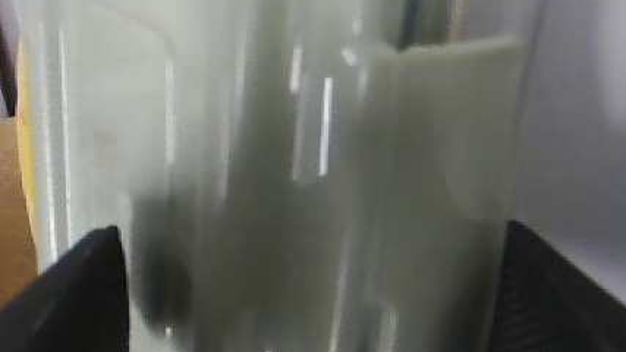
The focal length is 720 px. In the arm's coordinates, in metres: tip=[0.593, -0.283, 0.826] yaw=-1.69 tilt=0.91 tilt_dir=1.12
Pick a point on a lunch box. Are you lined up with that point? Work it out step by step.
Lunch box: pixel (277, 165)
Spot straight below the gripper: (301, 272)
Offset right in the image: about 0.021 m, after correcting for the viewing angle (in raw pixels, the point is left of the landing spot)
Offset up in the image: about 0.026 m
Image right, in the arm's axes = (cos(yaw), sin(yaw)) = (cos(-1.69), sin(-1.69)) = (-0.119, -0.993)
Image up, in the arm's axes = (-sin(yaw), cos(yaw)) = (0.993, -0.119)
Move = offset right * image right + offset up * image up = 0.021 * (-0.119, -0.993) + 0.026 * (0.993, -0.119) = (0.023, -0.024) m
Goal = tip + move = (0.593, -0.283) + (0.023, -0.024) = (0.616, -0.307) m
Length of the move = sqrt(0.023^2 + (-0.024)^2) = 0.033 m
Lined up (within 0.02 m)? 0.033 >= 0.02, so no
